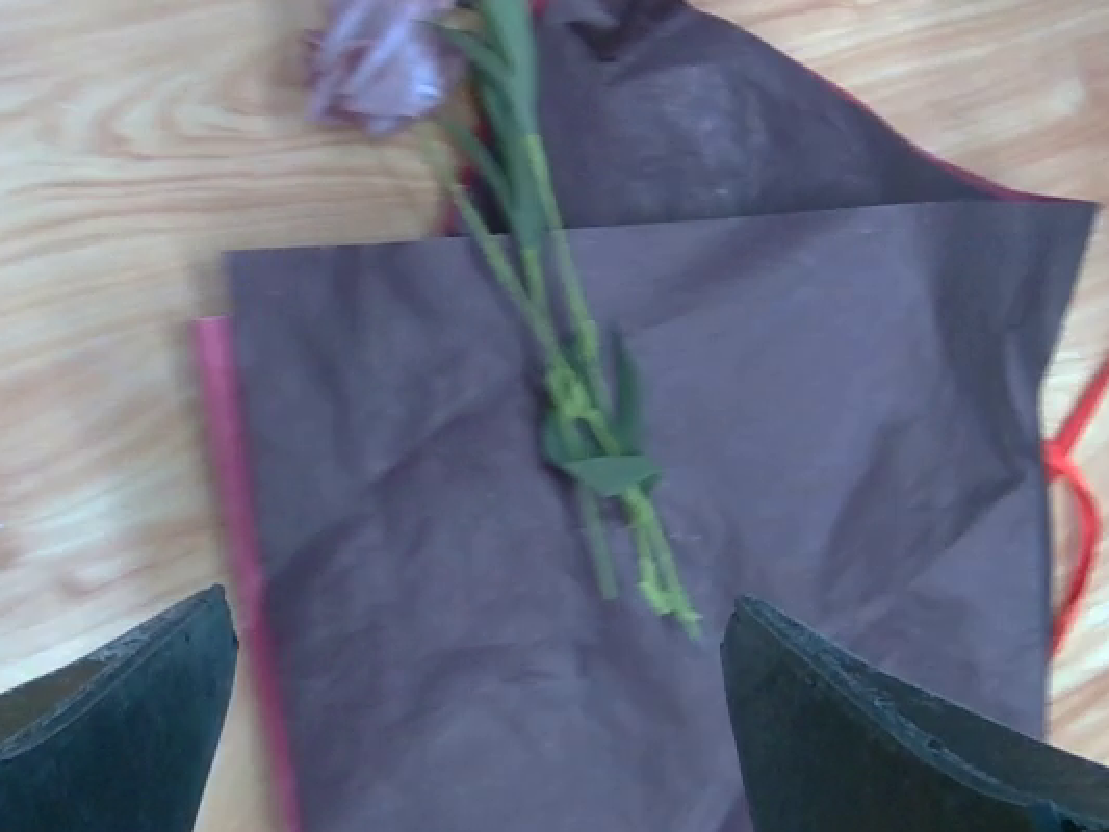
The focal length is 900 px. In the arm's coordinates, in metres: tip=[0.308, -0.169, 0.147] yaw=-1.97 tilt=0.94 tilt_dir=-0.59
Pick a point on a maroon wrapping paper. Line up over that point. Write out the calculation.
Maroon wrapping paper: at (527, 830)
Going straight down, the gripper lands at: (370, 572)
Gap right in the picture ≈ 0.052 m
Gap up in the picture ≈ -0.083 m
Picture right, in the arm's axes = (cos(yaw), sin(yaw)) = (cos(-1.97), sin(-1.97)) = (-0.389, -0.921)
Picture up, in the arm's axes = (-sin(yaw), cos(yaw)) = (0.921, -0.389)
Move = gap right * picture right + gap up * picture up = 0.052 * (-0.389, -0.921) + (-0.083) * (0.921, -0.389) = (-0.097, -0.016) m
New position = tip + move = (0.308, -0.169) + (-0.097, -0.016) = (0.211, -0.185) m
Distance to move = sqrt((-0.097)^2 + (-0.016)^2) = 0.098 m
Lined up to begin with (within 0.02 m)? 0.098 >= 0.02, so no
